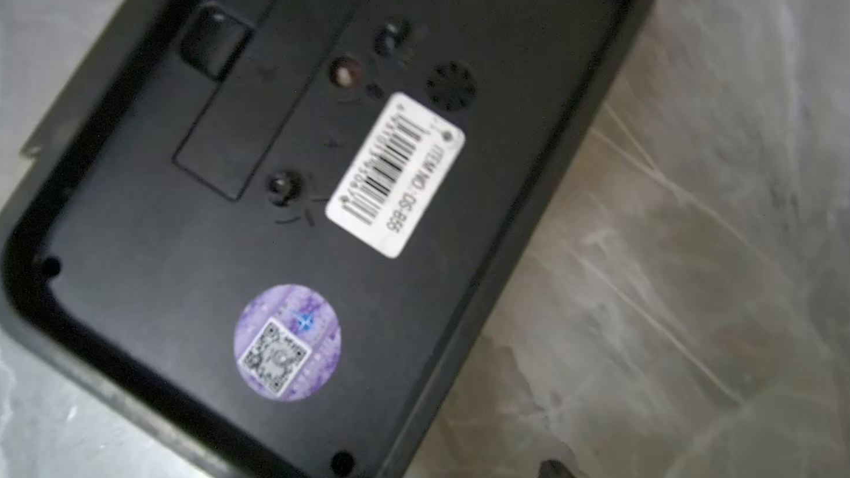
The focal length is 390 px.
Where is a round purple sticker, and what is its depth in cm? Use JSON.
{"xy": [288, 329], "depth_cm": 8.8}
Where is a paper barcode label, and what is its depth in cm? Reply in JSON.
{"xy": [381, 198], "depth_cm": 9.2}
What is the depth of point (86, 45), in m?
0.129
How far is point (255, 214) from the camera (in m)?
0.091
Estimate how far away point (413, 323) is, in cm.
8.8
